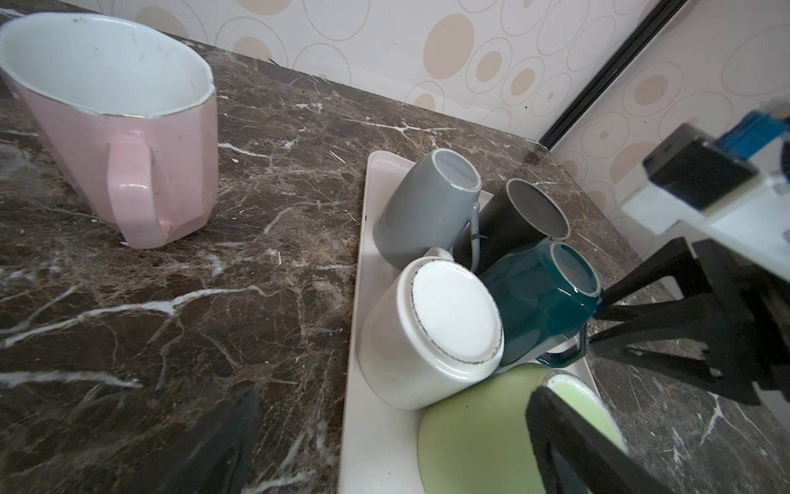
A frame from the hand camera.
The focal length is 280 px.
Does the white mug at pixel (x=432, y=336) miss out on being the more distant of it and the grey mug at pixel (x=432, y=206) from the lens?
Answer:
yes
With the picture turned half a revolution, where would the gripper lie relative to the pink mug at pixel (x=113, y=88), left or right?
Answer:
left
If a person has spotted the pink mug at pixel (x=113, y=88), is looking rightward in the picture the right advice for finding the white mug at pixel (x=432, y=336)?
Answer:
yes
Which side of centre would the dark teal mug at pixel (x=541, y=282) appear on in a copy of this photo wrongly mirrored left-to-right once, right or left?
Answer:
left
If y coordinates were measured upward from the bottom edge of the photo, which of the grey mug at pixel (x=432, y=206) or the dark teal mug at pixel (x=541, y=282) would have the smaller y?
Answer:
the dark teal mug
